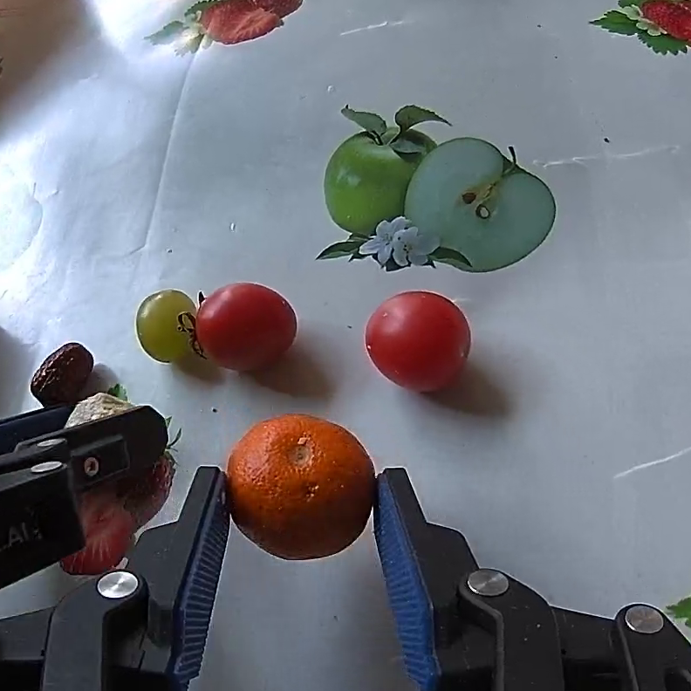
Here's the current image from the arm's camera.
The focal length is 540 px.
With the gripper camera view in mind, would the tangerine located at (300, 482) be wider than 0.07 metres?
nope
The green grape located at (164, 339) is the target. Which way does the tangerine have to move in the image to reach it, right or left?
left
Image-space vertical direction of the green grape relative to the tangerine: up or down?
up
